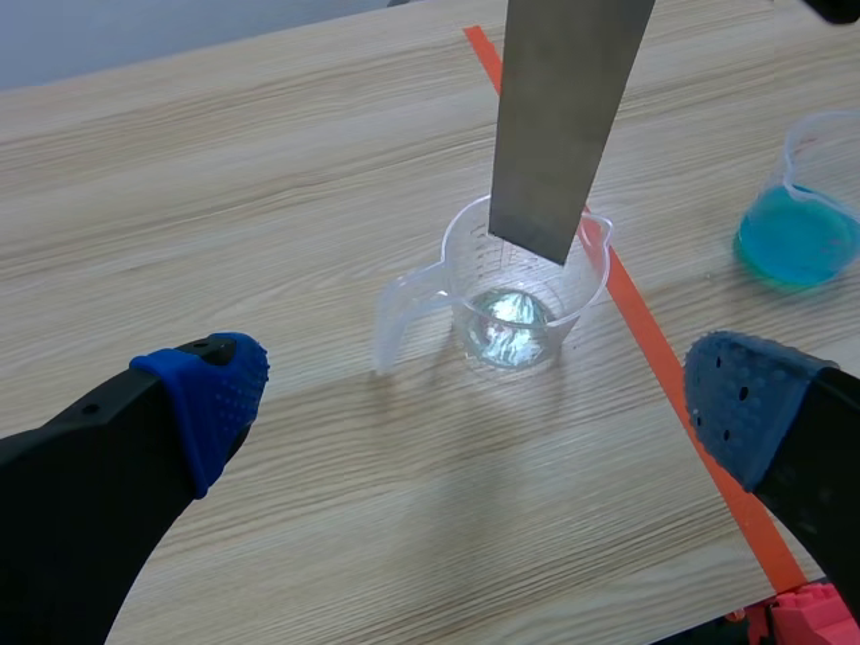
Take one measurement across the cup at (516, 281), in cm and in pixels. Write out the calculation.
Physical size ≈ 12.1 cm
Endpoints: (388, 286), (607, 279)
Size in pixels = √((607 - 388)² + (286 - 279)²) = 219 px
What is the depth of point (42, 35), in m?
0.680
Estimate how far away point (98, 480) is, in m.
0.071
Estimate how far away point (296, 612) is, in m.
0.292
